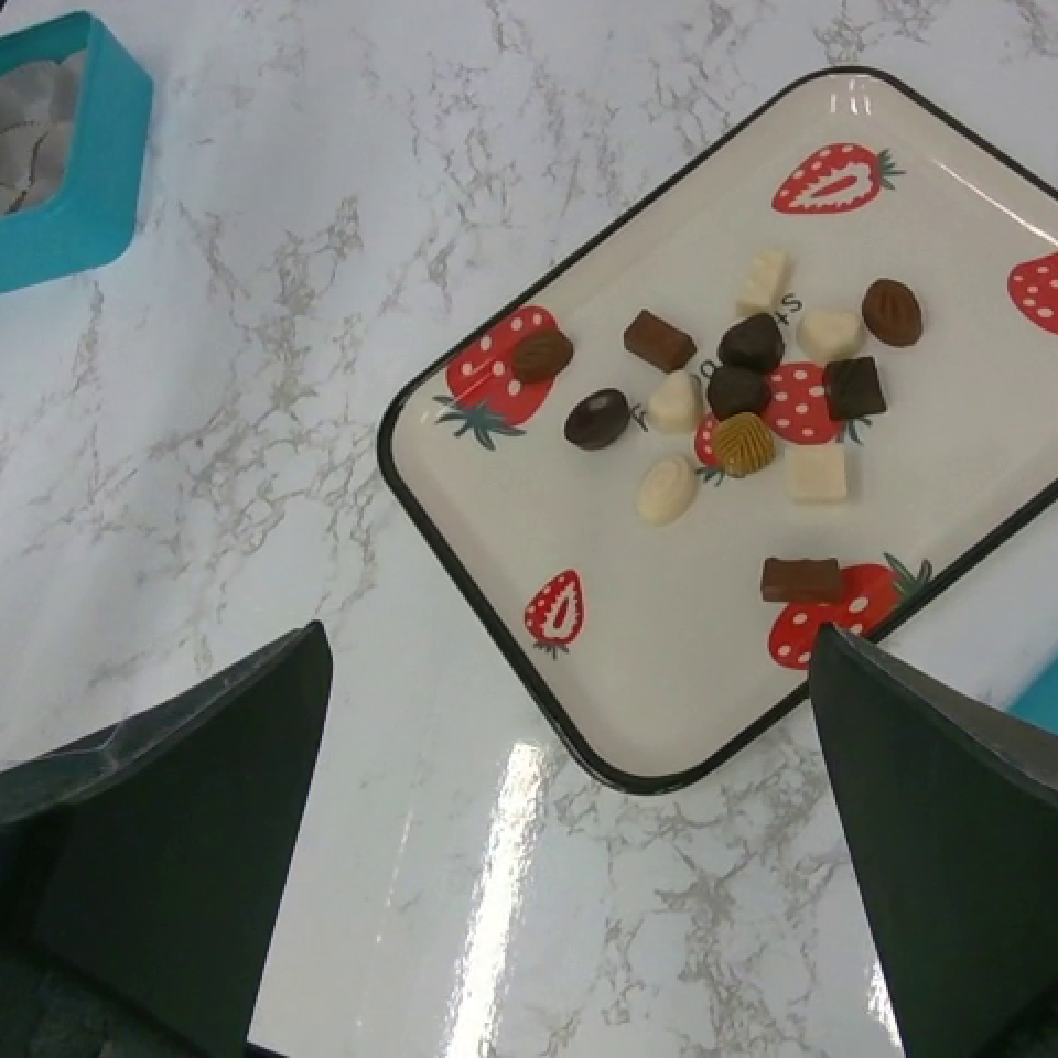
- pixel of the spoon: not in this picture
- lens-to-tray seen at column 933, row 210 distance (cm): 44.8
